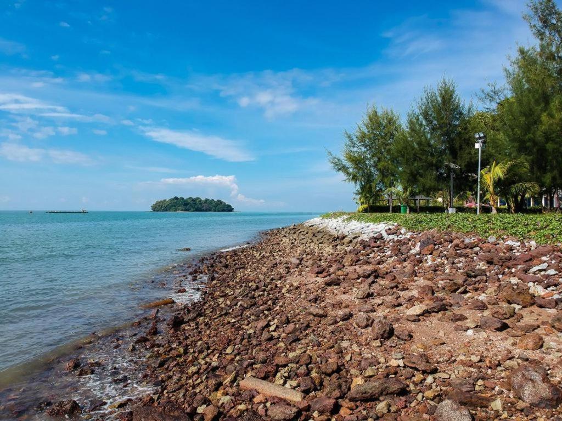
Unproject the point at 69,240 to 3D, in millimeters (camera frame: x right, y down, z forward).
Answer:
(-24048, 3462, 36781)

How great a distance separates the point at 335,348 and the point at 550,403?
3.09m

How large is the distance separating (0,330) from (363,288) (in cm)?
1060

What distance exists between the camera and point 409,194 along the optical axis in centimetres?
3234

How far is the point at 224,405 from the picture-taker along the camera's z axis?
499 cm

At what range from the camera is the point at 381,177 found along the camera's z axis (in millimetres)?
34062

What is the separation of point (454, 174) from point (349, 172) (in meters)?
10.7

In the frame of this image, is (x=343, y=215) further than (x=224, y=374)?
Yes

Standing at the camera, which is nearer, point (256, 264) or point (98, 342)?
point (98, 342)

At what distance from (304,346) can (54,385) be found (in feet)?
16.6

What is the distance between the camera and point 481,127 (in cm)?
2733

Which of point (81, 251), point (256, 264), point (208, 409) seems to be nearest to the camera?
point (208, 409)

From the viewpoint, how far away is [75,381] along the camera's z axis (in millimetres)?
6527

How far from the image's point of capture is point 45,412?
557cm

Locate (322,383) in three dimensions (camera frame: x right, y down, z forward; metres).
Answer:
(0.65, 2.72, 5.06)

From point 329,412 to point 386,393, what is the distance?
85 centimetres

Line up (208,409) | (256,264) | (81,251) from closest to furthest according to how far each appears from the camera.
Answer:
1. (208,409)
2. (256,264)
3. (81,251)

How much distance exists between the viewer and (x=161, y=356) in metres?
7.26

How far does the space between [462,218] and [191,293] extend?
42.3 ft

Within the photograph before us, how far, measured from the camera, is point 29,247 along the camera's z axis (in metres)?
30.5

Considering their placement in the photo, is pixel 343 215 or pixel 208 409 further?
pixel 343 215

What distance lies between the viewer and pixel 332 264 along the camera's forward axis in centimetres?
1287

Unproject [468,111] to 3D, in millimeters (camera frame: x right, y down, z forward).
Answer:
(16029, -8494, 27594)
